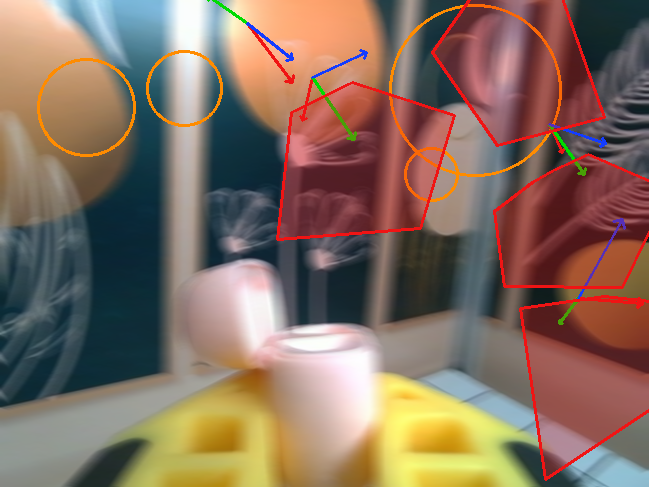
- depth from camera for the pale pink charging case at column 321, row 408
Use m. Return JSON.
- {"value_m": 0.066}
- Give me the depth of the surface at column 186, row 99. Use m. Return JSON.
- {"value_m": 0.488}
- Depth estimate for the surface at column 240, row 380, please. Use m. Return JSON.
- {"value_m": 0.082}
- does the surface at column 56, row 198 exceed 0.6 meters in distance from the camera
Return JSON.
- {"value": false}
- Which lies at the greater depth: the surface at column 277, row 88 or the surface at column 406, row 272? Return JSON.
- {"value": "surface at column 406, row 272"}
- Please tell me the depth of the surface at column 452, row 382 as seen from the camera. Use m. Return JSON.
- {"value_m": 0.803}
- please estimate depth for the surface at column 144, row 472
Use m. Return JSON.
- {"value_m": 0.056}
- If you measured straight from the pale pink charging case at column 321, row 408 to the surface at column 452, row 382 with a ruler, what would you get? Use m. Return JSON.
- {"value_m": 0.813}
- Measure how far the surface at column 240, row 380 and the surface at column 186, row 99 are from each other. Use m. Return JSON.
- {"value_m": 0.474}
